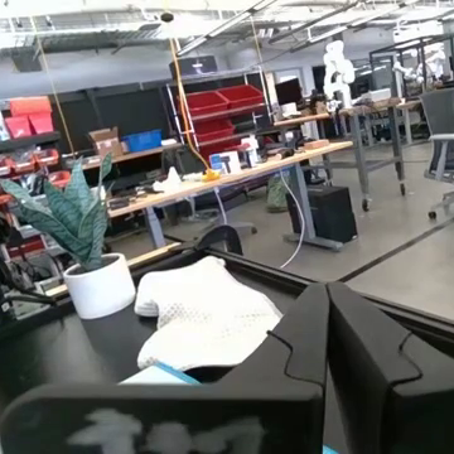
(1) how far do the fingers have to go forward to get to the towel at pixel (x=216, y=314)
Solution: 34.4 centimetres
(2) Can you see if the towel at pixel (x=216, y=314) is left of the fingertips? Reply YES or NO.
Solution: YES
